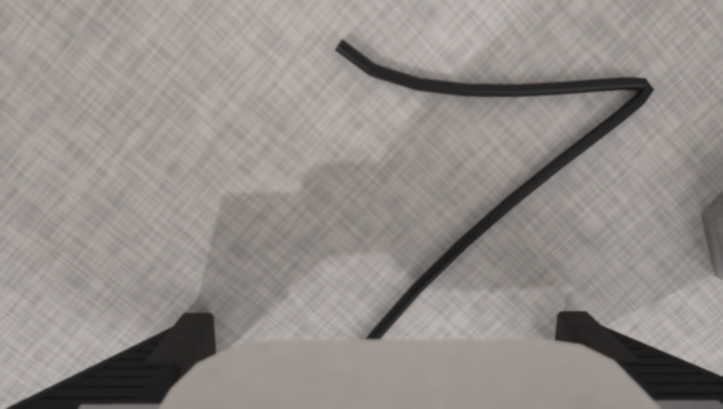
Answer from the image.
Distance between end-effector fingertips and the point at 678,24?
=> 12.5 cm
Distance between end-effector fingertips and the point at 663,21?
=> 12.2 cm
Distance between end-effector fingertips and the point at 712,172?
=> 11.2 cm
